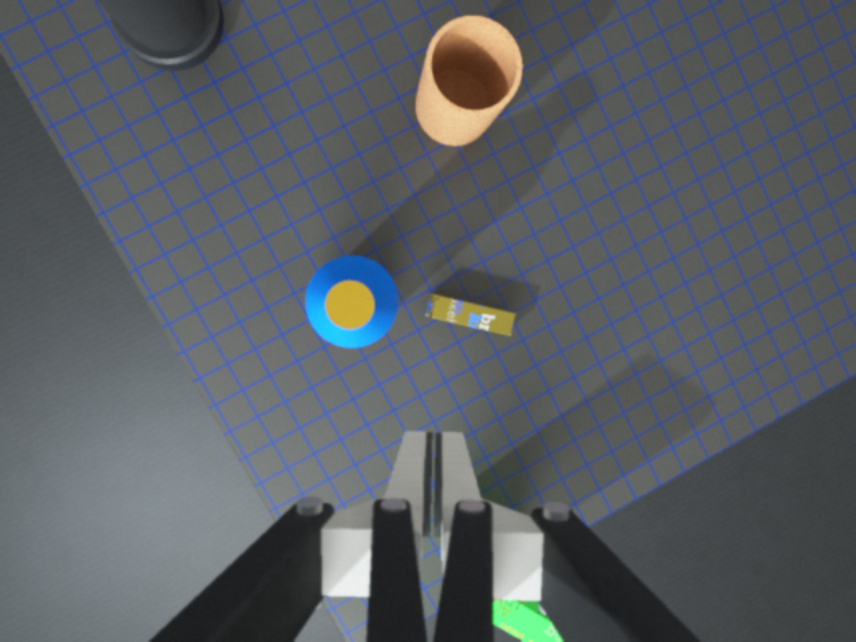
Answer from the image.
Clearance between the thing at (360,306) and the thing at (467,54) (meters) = 0.129 m
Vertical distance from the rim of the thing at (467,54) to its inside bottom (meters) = 0.101 m
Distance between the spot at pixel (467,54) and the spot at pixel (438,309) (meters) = 0.220 m
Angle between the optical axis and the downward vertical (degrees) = 7°
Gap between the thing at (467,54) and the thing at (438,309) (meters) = 0.138 m
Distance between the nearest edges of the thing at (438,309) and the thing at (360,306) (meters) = 0.035 m
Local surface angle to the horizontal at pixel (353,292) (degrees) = 0°
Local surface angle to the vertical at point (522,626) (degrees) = 90°
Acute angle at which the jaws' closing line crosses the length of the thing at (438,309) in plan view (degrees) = 12°
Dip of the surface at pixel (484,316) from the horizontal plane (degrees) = 0°
